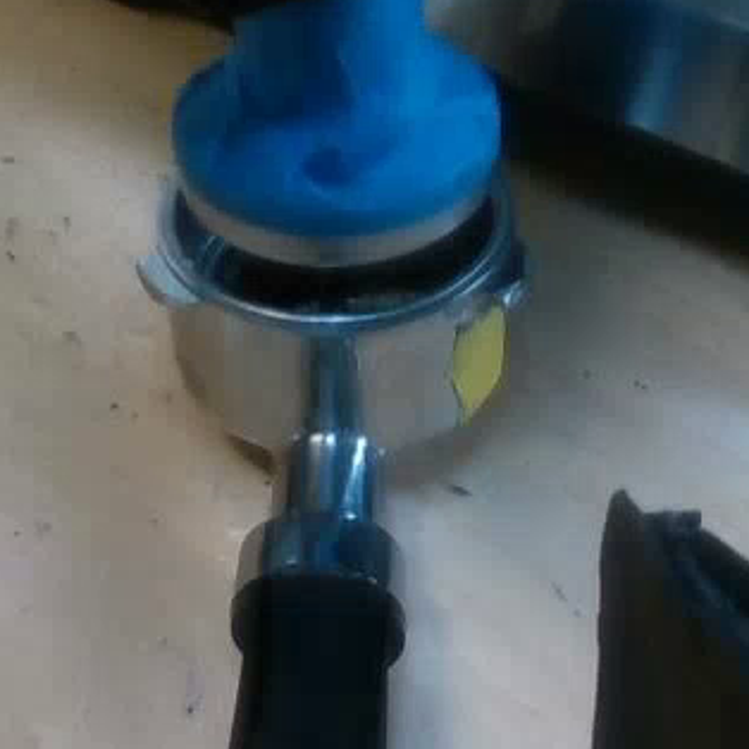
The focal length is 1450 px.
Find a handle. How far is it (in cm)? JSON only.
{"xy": [318, 635], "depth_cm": 20.1}
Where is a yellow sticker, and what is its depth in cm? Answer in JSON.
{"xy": [478, 361], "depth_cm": 23.4}
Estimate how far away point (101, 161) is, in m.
0.30
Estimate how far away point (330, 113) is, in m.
0.21
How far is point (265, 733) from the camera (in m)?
0.19
